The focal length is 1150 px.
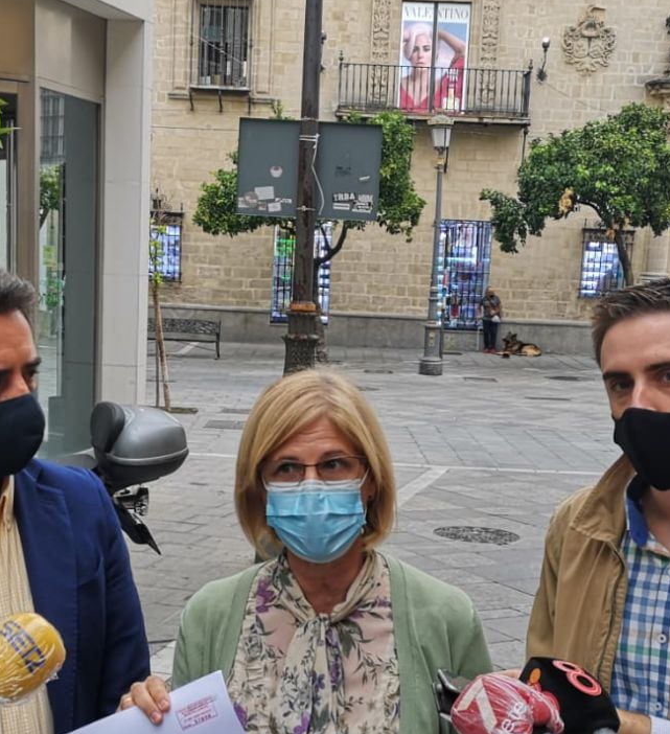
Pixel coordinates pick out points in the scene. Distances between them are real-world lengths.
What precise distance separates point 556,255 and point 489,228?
5.79 feet

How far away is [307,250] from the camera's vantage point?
25.2 ft

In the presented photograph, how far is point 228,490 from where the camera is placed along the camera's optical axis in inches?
430

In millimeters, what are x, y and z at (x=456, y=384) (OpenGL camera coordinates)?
(2261, -334, -21823)

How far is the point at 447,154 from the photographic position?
88.9 feet

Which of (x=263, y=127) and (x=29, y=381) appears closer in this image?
(x=29, y=381)

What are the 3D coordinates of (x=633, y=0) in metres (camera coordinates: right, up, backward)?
(7.10, 8.70, -28.68)

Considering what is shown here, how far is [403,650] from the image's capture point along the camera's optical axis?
2.15m

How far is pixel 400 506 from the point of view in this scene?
10.2m

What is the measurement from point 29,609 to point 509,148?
91.8 ft

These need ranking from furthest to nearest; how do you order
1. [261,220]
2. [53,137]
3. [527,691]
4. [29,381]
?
[261,220]
[53,137]
[29,381]
[527,691]

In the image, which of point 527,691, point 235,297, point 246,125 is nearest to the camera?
point 527,691

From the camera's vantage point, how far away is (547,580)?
240 centimetres

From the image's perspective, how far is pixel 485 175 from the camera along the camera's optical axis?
29.1 meters

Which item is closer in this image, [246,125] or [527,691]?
[527,691]

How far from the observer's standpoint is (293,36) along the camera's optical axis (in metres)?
28.6

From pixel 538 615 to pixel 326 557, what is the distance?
54 cm

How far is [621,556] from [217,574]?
5.76 meters

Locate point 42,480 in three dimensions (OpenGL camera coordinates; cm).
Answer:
(-56, -22, -218)

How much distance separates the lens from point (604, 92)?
2898cm

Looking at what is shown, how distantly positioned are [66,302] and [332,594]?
897 cm

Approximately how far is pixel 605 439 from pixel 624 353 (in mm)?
13195

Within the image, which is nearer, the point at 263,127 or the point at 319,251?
the point at 263,127
